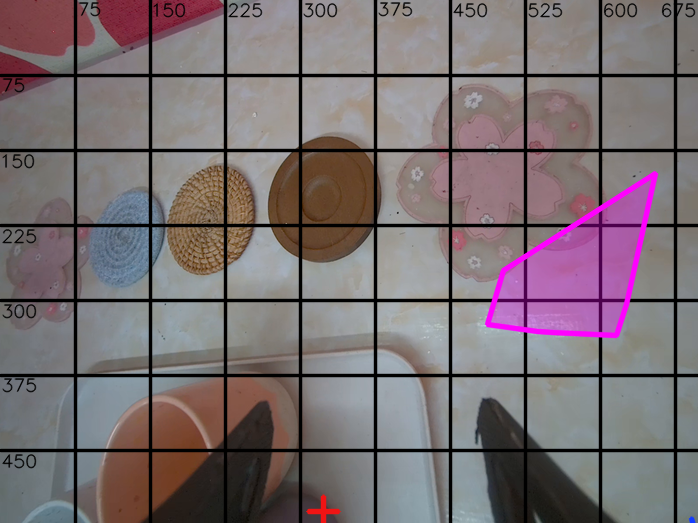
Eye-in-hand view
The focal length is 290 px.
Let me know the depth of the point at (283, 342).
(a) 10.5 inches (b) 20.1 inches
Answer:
(a) 10.5 inches
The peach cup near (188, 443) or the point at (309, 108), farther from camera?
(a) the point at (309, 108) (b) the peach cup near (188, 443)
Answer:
(a) the point at (309, 108)
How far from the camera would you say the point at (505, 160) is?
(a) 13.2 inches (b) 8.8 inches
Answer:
(b) 8.8 inches
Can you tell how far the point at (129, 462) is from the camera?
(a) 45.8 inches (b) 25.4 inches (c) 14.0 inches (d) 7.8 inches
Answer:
(d) 7.8 inches
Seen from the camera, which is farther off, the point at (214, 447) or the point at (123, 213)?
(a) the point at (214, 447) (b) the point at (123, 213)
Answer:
(b) the point at (123, 213)
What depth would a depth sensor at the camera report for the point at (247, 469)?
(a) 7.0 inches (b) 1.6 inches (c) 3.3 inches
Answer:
(c) 3.3 inches
